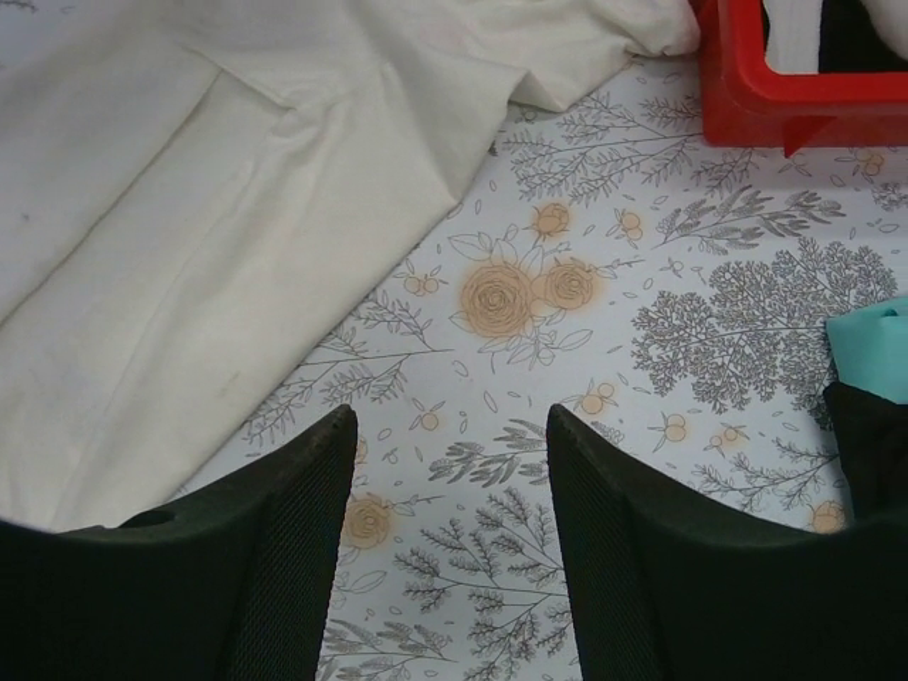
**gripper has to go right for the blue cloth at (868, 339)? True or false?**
True

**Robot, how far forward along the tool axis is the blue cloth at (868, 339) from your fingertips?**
10.3 cm

